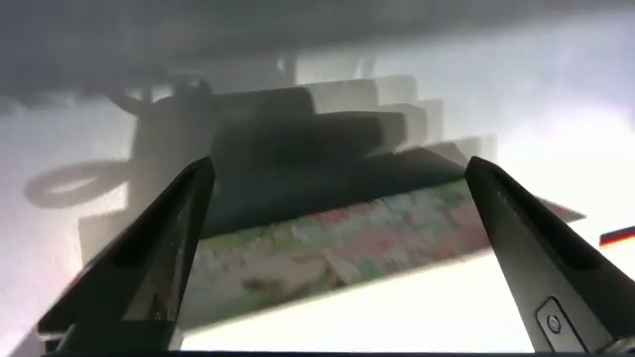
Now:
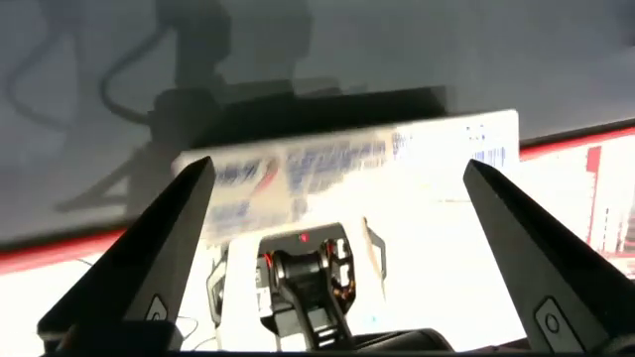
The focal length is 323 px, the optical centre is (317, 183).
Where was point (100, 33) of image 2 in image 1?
out of view
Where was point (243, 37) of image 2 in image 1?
[159, 107]
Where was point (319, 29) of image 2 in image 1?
[282, 82]
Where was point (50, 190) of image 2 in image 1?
out of view
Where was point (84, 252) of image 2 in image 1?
out of view
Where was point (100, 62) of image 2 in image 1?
out of view
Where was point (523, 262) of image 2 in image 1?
on the gripper
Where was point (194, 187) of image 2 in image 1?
on the gripper
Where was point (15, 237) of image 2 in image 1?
out of view
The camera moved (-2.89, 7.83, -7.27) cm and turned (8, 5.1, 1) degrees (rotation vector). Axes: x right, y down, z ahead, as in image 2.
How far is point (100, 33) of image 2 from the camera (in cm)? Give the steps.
Same point in image 1: out of view, so can't triangulate
Estimated depth ≈ 17.4 cm
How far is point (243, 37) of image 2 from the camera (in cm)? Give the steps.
Same point in image 1: (159, 107)
Lens distortion: small
Without the rotation = (159, 107) rotated by (-8, -5.1, -1) degrees = (125, 154)
Parallax in x = 125 − 243 = -118 px
Pixels from centre = 125 − 317 = -192 px
Depth = (focal length × move right − pixels from centre × move ahead) / parallax = (323 × (-2.89) − (-192) × (-7.27)) / (-118) = (-933.47 − 1395.84) / (-118) = -2329.31 / (-118) = 19.7 cm
